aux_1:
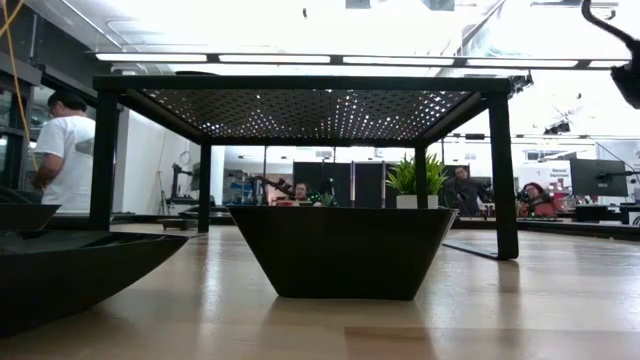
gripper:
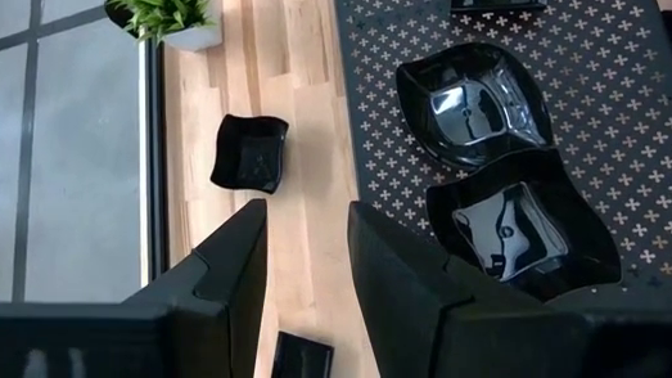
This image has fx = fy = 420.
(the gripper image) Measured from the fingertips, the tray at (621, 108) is 28.5 cm away.
